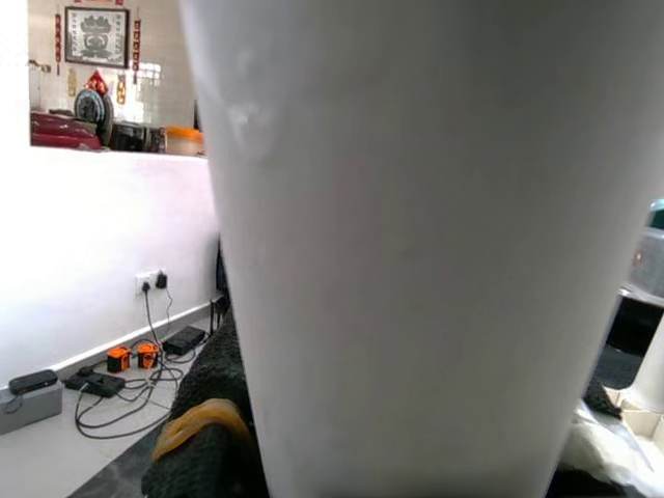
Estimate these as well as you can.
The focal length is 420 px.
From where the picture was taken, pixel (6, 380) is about 124.3cm away.
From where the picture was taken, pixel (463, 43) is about 4.2cm away.
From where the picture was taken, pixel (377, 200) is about 4.6cm away.
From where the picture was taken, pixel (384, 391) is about 5.3cm away.
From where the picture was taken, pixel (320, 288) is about 5.0cm away.
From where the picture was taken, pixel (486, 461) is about 5.7cm away.
